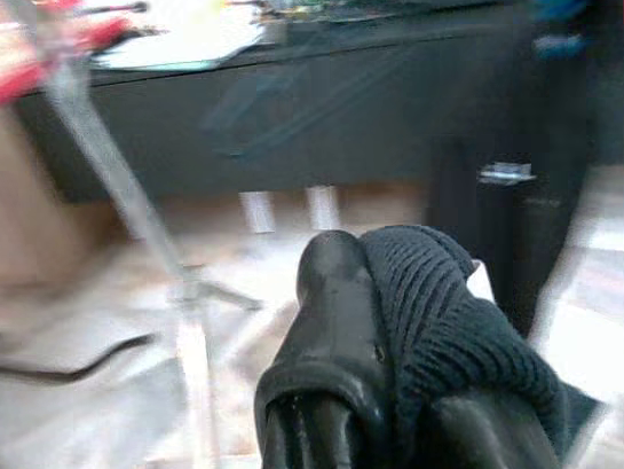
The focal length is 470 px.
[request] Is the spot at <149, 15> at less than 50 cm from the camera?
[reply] no
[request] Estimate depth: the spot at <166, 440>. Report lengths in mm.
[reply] 905 mm
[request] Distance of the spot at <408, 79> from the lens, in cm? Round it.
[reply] 94 cm
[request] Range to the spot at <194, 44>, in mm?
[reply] 1039 mm
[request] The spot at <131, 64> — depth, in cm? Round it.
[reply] 100 cm
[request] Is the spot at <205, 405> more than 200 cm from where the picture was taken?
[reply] no
